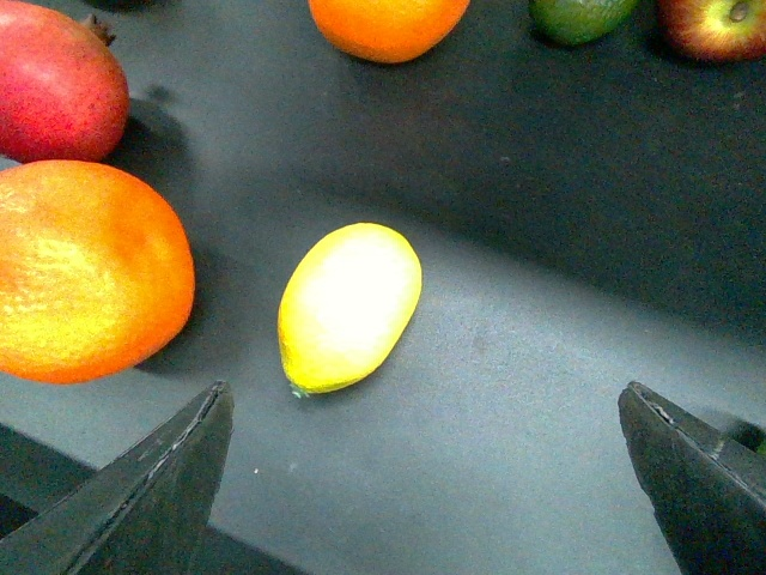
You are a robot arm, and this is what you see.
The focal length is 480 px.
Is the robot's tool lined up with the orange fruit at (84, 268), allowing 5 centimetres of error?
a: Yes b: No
b
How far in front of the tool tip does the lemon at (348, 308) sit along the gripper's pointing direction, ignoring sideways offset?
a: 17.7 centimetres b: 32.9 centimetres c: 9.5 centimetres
c
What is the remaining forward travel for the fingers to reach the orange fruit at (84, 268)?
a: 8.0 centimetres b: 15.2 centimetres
a
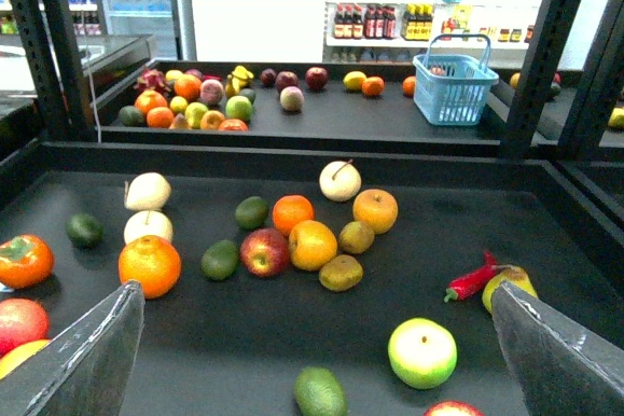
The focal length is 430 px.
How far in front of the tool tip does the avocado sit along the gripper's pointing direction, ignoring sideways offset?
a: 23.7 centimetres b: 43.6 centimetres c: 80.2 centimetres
a
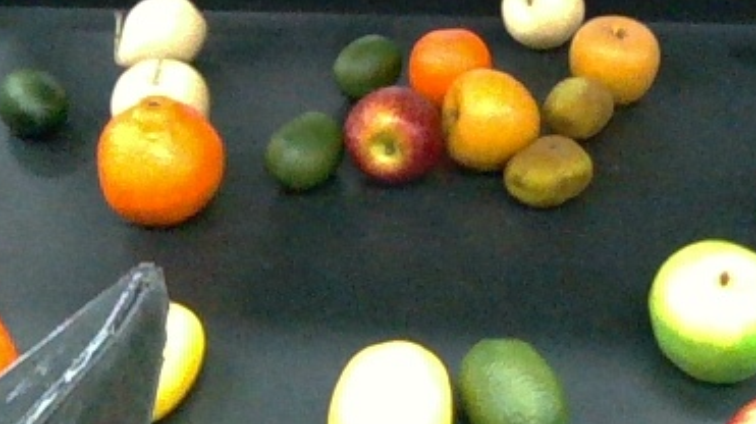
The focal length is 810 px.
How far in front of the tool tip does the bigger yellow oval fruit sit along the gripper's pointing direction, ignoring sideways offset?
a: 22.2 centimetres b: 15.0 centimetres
a
